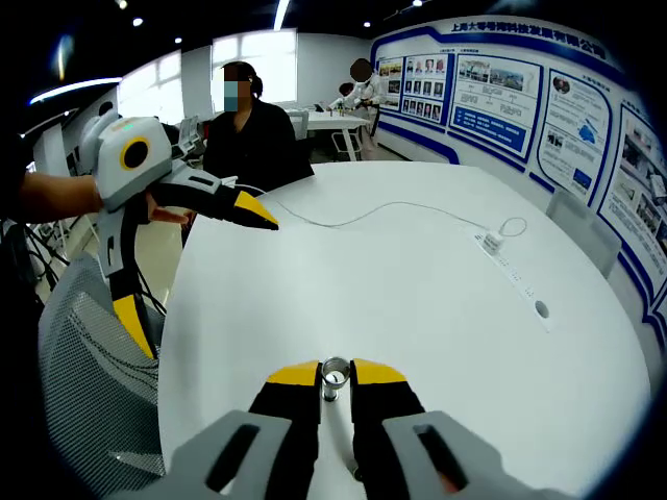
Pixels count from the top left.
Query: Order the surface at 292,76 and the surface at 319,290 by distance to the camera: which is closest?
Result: the surface at 319,290
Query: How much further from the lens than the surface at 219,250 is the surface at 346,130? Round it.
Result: 5 ft
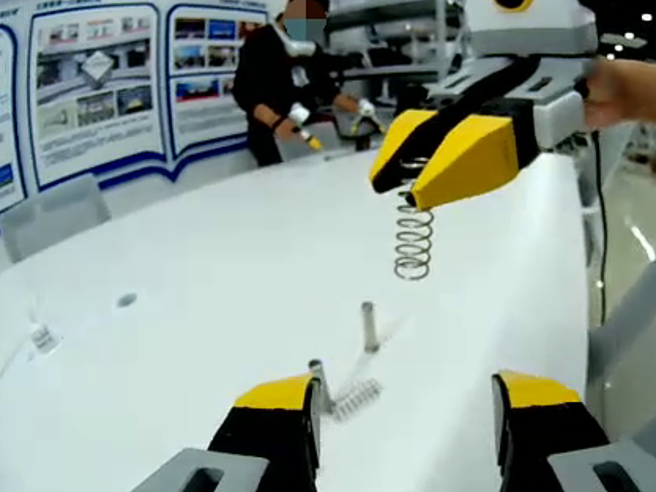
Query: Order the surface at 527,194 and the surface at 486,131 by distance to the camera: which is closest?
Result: the surface at 486,131
